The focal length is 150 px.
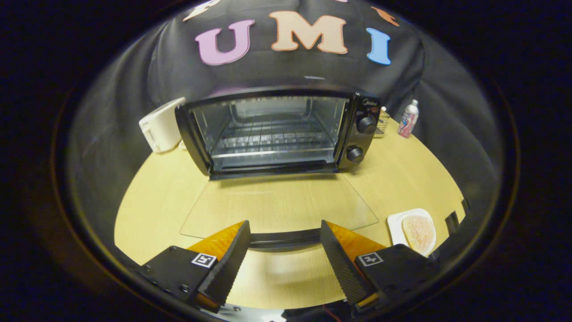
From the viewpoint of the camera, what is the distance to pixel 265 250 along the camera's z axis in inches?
7.97

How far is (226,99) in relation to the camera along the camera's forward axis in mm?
177

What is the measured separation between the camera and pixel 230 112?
1.241 feet

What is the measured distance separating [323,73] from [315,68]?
0.05m

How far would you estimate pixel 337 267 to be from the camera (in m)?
0.08

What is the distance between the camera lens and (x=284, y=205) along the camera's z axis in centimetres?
27.5

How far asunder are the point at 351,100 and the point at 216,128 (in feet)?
0.89

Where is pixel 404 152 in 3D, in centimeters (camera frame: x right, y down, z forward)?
(41.5, -5.9, 41.1)

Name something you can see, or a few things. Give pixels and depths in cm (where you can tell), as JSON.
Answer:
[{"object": "white appliance", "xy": [162, 125]}, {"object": "wire basket", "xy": [381, 124]}, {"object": "wire rack", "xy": [272, 136]}, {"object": "small white plate", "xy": [395, 223], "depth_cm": 21.8}, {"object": "black toaster oven", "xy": [357, 134], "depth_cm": 25.0}, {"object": "small bottle", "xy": [409, 119], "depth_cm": 43.2}]

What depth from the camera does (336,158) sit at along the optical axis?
0.30 meters

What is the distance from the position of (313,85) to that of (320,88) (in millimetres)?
21

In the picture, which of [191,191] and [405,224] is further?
[191,191]

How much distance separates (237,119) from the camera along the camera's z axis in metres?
0.41

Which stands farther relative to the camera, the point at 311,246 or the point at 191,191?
the point at 191,191

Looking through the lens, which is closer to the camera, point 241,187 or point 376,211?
point 376,211

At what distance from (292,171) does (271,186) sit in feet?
0.20

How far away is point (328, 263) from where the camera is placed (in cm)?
18.0

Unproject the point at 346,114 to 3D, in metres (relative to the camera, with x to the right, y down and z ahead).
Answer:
(0.100, -0.106, 0.228)
